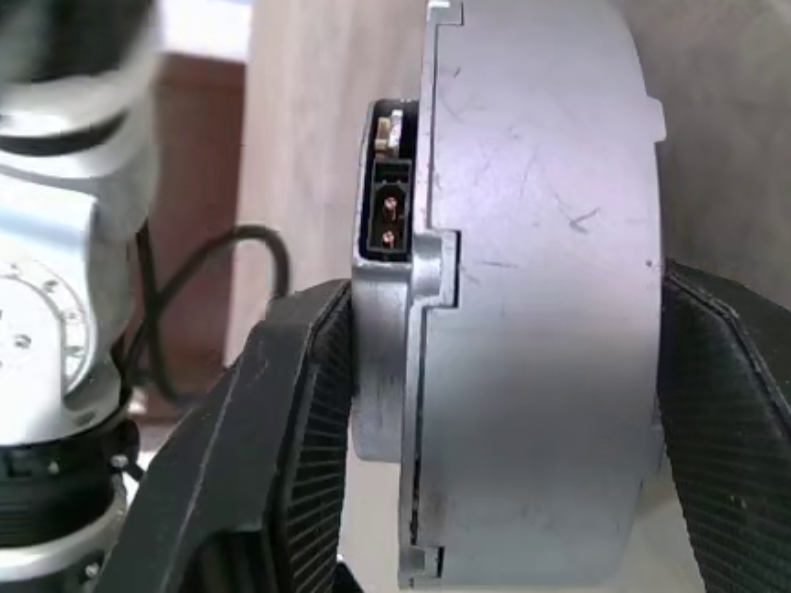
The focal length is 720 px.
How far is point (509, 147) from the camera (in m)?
0.088
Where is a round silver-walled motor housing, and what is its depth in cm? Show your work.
Pixel: (508, 337)
Edge pixels: (353, 288), (659, 291)
Apparent span = sqrt((659 - 353)^2 + (291 - 288)^2) = 306 px
Actual span: about 3.7 cm
Distance from the camera = focal length * actual span / apparent span = 720 * 3.7 / 306 = 8.7 cm
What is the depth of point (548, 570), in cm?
9.4
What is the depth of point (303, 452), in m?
0.067
